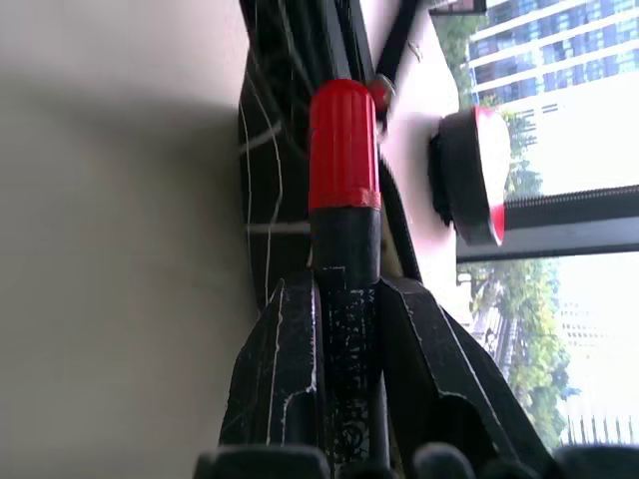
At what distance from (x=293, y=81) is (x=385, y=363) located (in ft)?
0.241

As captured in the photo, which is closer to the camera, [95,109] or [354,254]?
[354,254]

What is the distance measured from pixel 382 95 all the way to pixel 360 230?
3.5cm

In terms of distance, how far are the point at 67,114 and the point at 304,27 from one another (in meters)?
0.088

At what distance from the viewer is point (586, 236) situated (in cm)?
83.7

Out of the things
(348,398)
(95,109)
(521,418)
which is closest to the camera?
(521,418)

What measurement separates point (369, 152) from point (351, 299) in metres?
0.035

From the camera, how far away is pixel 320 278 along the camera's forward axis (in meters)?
0.088

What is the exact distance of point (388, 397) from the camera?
81 millimetres

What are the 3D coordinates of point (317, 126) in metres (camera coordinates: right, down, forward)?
(0.001, -0.027, 0.093)

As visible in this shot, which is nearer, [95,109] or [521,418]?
[521,418]

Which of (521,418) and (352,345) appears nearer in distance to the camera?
(521,418)

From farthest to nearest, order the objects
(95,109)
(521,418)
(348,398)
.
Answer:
(95,109), (348,398), (521,418)

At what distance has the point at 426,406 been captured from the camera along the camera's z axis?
6.0 centimetres

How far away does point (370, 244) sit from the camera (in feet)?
0.292

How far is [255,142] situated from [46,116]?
0.070 m

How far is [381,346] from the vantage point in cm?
8.6

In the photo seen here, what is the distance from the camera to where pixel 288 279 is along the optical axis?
0.284ft

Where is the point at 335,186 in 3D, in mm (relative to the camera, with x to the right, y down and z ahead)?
(5, -12, 90)

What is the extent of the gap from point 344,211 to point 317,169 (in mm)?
13

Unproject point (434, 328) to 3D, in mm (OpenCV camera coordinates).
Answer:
(21, 16, 69)

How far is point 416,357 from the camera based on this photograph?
0.210 ft

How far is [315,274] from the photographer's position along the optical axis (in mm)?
90
